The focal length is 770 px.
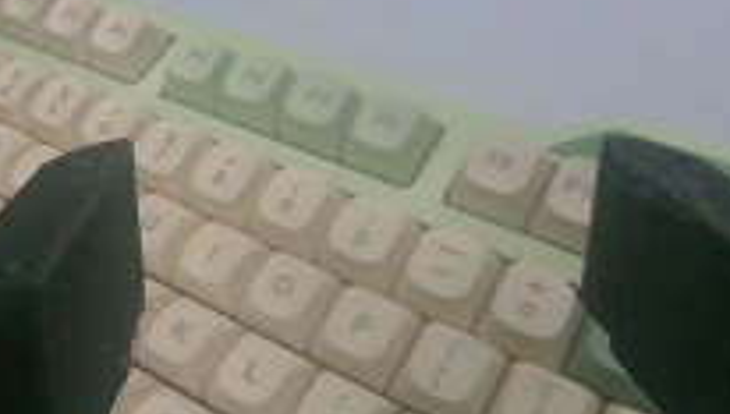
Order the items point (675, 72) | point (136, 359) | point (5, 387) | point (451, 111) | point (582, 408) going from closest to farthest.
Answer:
point (5, 387), point (582, 408), point (136, 359), point (451, 111), point (675, 72)

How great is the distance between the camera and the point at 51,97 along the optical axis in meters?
0.201

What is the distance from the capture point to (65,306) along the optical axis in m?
0.074

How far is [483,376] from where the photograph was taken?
147 millimetres

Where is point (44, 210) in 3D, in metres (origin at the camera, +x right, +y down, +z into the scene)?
(-0.035, 0.000, 0.081)

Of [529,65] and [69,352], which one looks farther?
[529,65]

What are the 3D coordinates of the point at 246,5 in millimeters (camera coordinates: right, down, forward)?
(-43, -72, 273)

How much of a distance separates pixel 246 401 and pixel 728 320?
0.099m

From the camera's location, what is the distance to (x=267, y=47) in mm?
201

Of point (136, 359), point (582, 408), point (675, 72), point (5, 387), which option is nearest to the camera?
point (5, 387)

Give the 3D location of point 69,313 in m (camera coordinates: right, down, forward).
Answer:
(-0.029, 0.011, 0.075)

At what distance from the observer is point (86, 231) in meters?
0.080

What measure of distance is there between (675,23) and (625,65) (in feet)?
0.082

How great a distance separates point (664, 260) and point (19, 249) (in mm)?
65

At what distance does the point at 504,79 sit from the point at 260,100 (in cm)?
8.5

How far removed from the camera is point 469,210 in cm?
17.2

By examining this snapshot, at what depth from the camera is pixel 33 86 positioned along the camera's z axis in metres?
0.205

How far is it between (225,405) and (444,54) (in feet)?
0.460

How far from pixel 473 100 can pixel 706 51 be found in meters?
0.072

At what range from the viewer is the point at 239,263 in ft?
0.548

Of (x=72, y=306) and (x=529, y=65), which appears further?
(x=529, y=65)

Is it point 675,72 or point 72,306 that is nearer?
point 72,306

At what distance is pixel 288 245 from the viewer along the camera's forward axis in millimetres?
171
